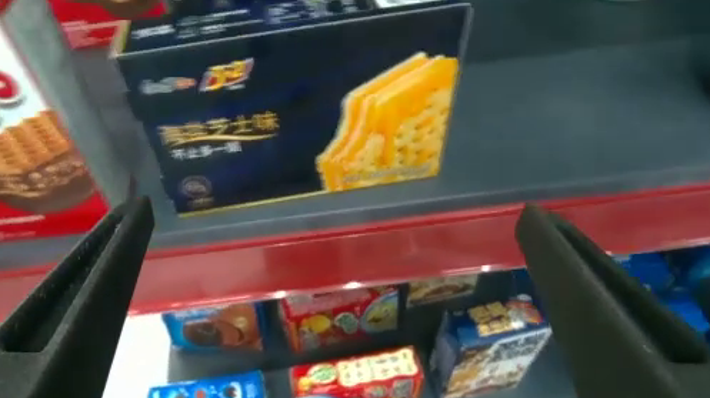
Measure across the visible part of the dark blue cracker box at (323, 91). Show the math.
Physical size ≈ 15.2 cm
Edge pixels: (139, 118), (457, 72)
Size in the image = √((457 - 139)² + (118 - 72)²) = 321 px
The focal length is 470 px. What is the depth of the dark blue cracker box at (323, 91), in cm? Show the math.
Depth = focal length · physical size / size in the image = 470 · 15.2 / 321 = 22.3 cm
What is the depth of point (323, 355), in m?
0.614
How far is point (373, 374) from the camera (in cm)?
51.3
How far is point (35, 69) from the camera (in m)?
0.199
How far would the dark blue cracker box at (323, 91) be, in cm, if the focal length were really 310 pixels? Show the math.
Depth = focal length · physical size / size in the image = 310 · 15.2 / 321 = 14.7 cm
